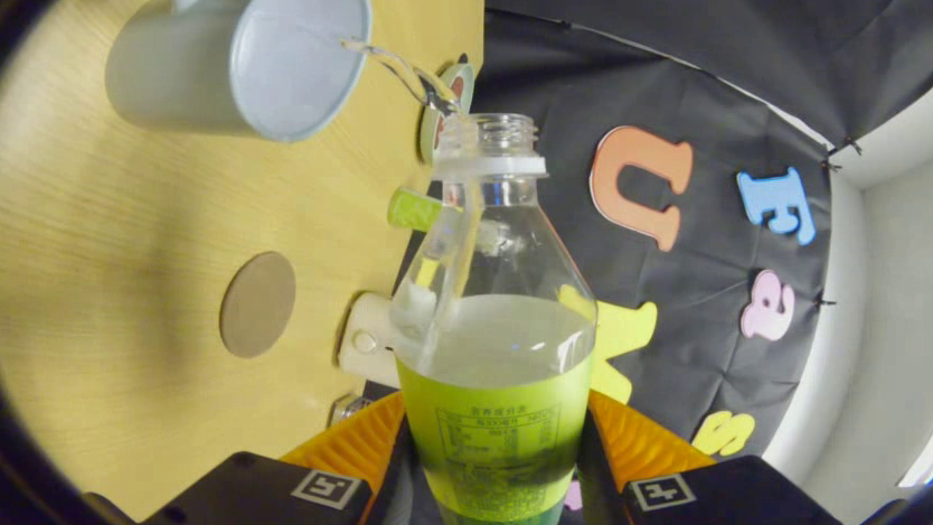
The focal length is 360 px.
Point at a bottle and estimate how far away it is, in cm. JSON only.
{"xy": [496, 308], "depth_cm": 9.1}
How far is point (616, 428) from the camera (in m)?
0.102
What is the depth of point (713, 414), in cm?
87.2
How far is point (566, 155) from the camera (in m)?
0.818
